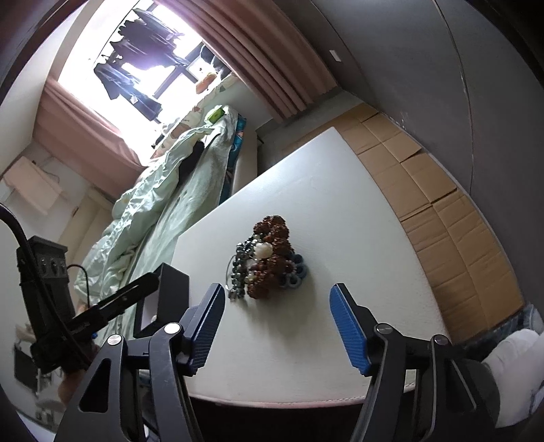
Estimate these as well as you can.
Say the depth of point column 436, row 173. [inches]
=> 22.2 in.
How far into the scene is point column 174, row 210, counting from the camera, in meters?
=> 0.675 m.
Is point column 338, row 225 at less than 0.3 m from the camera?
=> Yes.
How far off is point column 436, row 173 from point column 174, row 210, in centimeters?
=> 94.8 cm.
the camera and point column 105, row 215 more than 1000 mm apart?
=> Yes.
